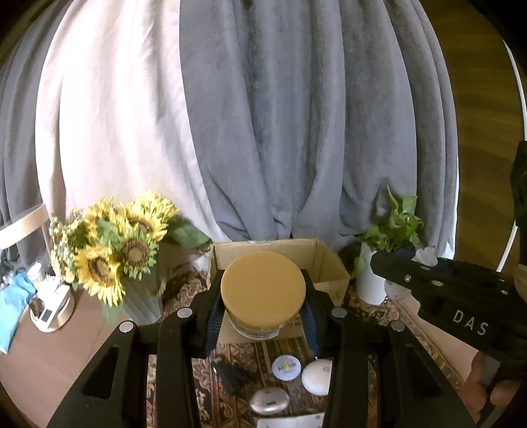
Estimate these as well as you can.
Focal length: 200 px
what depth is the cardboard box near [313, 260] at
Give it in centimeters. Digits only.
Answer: 44.8
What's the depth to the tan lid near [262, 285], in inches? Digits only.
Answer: 3.4
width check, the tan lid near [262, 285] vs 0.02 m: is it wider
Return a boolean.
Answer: true
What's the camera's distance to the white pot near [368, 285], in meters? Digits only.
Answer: 0.414
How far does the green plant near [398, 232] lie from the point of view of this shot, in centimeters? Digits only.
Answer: 35.7
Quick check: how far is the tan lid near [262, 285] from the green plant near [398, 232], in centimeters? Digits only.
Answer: 39.4
